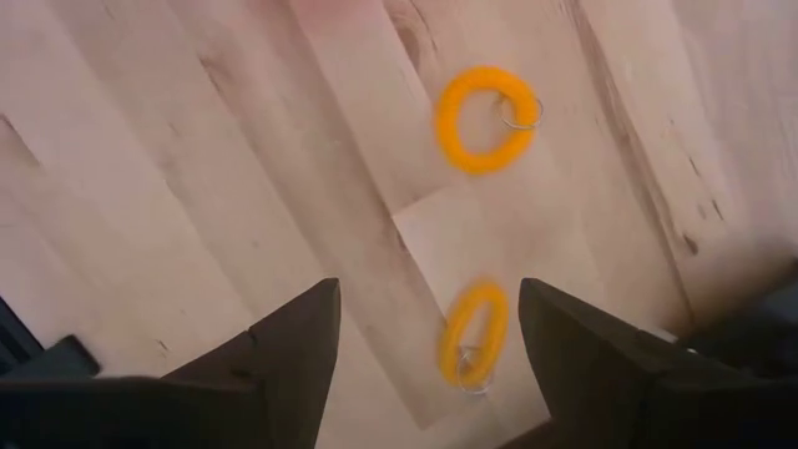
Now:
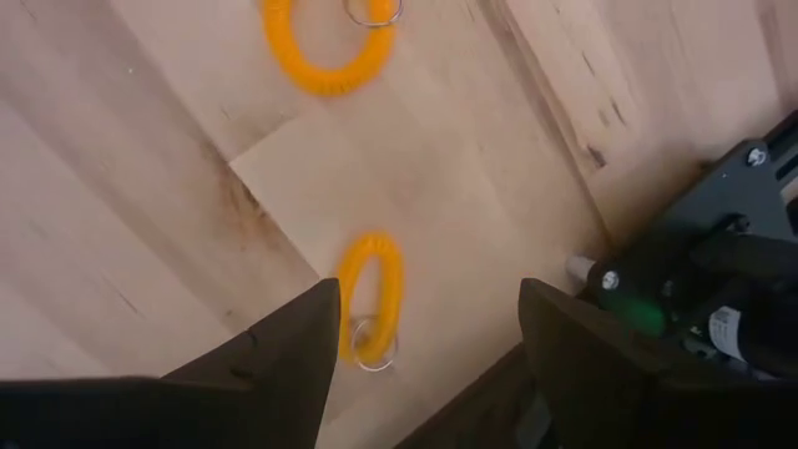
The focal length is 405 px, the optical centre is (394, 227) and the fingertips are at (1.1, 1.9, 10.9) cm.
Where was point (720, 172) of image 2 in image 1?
out of view
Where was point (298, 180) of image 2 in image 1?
[439, 234]
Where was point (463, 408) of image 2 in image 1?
[538, 441]
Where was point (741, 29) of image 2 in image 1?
out of view
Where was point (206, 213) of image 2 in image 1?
[368, 249]
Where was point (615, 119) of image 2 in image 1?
[713, 214]
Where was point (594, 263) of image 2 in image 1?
[676, 339]
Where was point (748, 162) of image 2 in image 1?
out of view
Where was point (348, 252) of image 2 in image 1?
[466, 295]
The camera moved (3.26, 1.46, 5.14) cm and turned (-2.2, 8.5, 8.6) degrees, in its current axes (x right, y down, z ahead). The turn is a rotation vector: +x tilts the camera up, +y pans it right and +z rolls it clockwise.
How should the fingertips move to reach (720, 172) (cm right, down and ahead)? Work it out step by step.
In image 1: out of view, so can't triangulate
Estimated depth ~ 21.2 cm
Right of the camera ~ 17.3 cm
Down from the camera ~ -2.9 cm
From the fingertips = (right, down, depth) - fingertips = (17.3, -2.9, 21.2) - (1.1, 1.9, 10.9) = (16.2, -4.8, 10.3) cm
Between the fingers? no
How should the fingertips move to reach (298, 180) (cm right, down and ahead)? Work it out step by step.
In image 1: (439, 234)
Lens distortion: small
Corrected for the turn = (439, 234) rotated by (2.2, -8.5, -8.6) degrees = (378, 216)
Shift in x = 378 - 298 = 80 px
Pixels from centre = 378 - 394 = -16 px
Depth = (focal length * move right - pixels from centre * move ahead) / shift = (405 * 3.26 - (-16) * 5.14) / 80 = (1320.3 - (-82.24)) / 80 = 1402.54 / 80 = 17.5 cm
Right of the camera = (x - centre x) * depth / focal length = (298 - 394) * 17.5 / 405 = -4.1 cm
Down from the camera = (y - centre y) * depth / focal length = (180 - 227) * 17.5 / 405 = -2.0 cm
From the fingertips = (right, down, depth) - fingertips = (-4.1, -2.0, 17.5) - (1.1, 1.9, 10.9) = (-5.2, -3.9, 6.6) cm
Between the fingers? no
